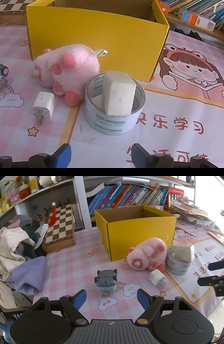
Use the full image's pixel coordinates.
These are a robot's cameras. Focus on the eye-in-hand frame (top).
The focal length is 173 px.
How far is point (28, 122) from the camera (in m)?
0.23
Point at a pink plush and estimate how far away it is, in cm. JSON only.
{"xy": [67, 68], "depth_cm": 21.8}
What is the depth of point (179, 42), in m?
0.47
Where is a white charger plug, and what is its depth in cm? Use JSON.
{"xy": [43, 106], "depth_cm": 22.2}
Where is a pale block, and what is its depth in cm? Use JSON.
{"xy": [117, 96], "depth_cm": 18.6}
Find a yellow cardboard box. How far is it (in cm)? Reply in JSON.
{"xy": [92, 36], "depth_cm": 26.3}
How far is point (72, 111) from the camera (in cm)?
25.5
